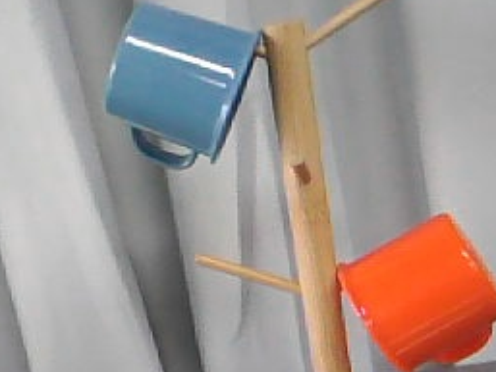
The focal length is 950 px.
Wider than 10cm? I mean the cup seen at column 178, row 74. (yes/no)
no
In this picture, how far from the camera is the cup seen at column 178, row 74 in cm?
48.0cm
